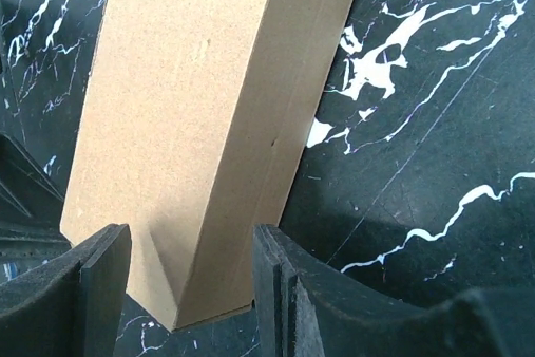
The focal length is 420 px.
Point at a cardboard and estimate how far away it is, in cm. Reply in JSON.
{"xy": [225, 17], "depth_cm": 13.8}
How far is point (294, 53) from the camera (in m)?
0.147
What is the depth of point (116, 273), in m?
0.133
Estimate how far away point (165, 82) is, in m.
0.158
